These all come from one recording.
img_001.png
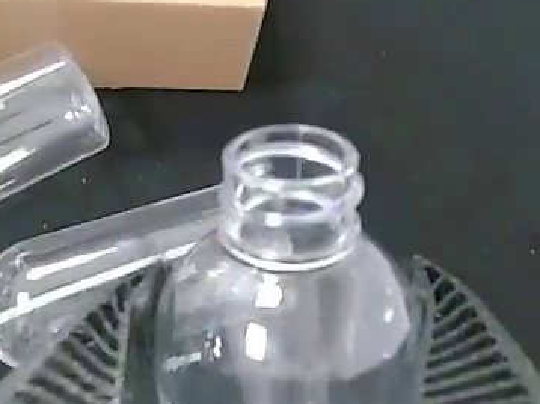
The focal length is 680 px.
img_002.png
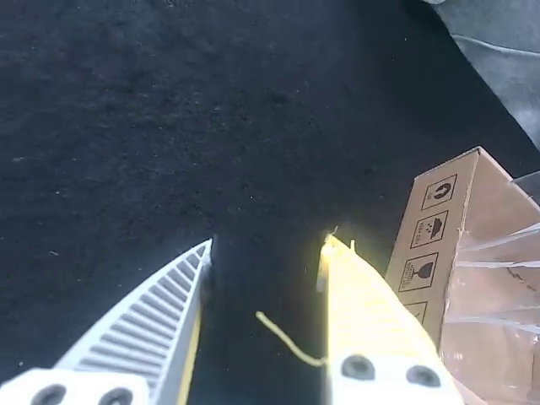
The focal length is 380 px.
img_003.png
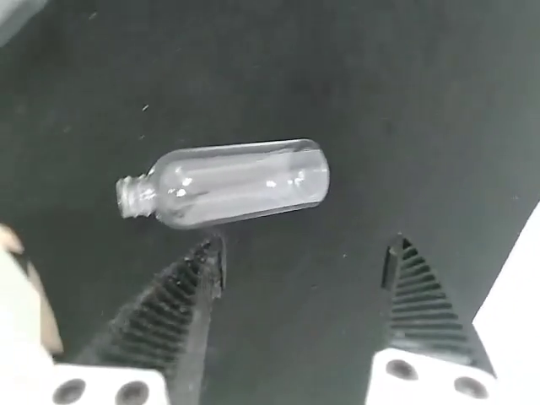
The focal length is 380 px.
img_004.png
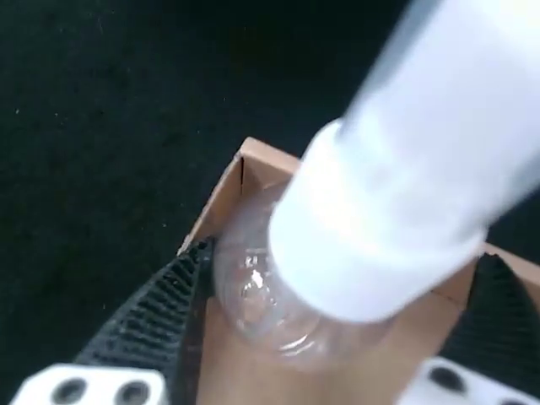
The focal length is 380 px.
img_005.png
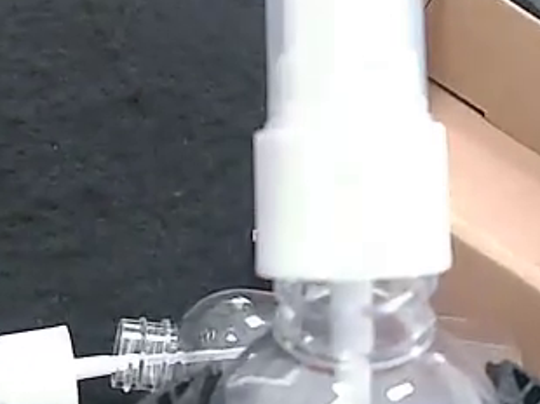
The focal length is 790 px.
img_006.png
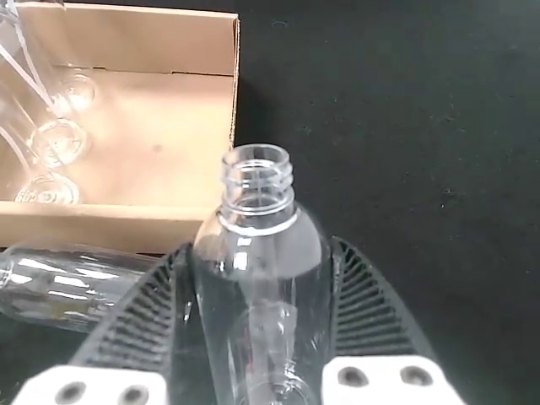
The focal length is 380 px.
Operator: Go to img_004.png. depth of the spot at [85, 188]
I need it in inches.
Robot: ~6.8 inches.
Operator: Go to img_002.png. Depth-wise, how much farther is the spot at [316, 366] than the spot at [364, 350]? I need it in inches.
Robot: ~4.3 inches.
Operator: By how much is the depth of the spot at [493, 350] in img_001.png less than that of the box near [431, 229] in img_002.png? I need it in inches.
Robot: 5.1 inches.
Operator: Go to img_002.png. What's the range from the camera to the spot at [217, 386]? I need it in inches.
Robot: ~6.7 inches.
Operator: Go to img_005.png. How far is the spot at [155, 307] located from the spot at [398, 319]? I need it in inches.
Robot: ~5.6 inches.
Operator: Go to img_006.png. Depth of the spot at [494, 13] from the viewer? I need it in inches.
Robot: ~12.9 inches.
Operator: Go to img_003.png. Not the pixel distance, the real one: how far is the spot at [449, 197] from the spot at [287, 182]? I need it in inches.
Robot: ~7.2 inches.
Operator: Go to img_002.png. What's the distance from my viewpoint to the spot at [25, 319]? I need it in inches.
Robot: ~5.7 inches.
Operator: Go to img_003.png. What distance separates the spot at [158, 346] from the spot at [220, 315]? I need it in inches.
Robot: ~6.6 inches.
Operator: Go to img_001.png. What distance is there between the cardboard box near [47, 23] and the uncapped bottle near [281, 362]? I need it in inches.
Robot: ~6.8 inches.
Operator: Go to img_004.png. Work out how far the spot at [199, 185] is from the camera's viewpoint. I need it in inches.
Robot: ~6.9 inches.
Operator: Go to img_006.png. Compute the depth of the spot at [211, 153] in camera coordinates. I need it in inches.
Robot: ~10.1 inches.
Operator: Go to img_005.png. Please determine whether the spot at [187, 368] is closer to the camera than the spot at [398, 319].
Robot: No.
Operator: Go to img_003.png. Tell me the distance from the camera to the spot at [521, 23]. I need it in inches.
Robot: ~12.9 inches.
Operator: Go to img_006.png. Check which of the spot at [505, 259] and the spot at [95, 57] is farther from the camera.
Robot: The spot at [95, 57].
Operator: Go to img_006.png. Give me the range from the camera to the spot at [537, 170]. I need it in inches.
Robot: ~10.1 inches.
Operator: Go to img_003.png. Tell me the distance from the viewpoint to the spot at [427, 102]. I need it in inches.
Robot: ~11.6 inches.
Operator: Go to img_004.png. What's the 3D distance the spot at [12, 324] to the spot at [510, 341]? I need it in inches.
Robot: ~6.7 inches.
